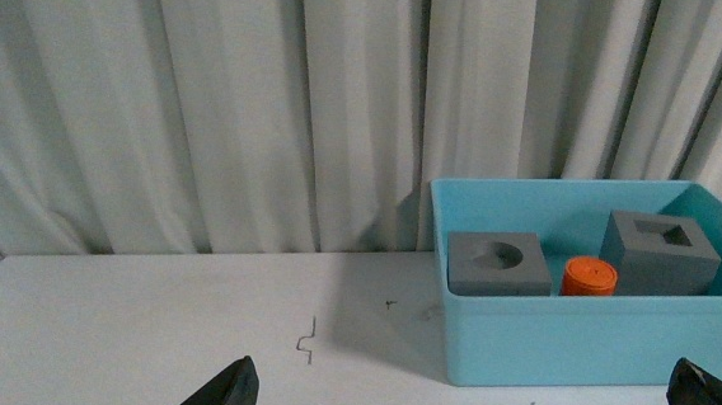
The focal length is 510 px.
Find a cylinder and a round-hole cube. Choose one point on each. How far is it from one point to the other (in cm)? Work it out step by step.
Cylinder: at (591, 276), depth ≈ 46.3 cm
Round-hole cube: at (498, 264), depth ≈ 47.6 cm
Offset across the image ≈ 8.3 cm
Depth offset = 47.6 - 46.3 = 1.3 cm
Straight-line distance = √(offset across the image² + depth offset²) = √(8.3² + 1.3²) = 8.4 cm
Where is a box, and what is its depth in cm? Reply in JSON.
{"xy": [610, 333], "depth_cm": 41.0}
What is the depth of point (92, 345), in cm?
49.2
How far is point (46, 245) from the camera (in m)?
0.620
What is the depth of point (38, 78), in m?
0.513
